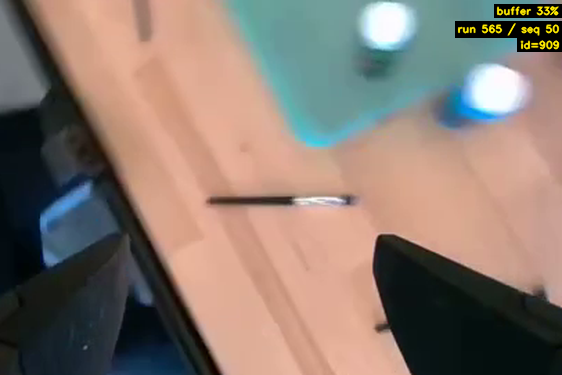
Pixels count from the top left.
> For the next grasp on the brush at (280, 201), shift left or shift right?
Right.
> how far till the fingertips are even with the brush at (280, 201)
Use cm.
27.9 centimeters.
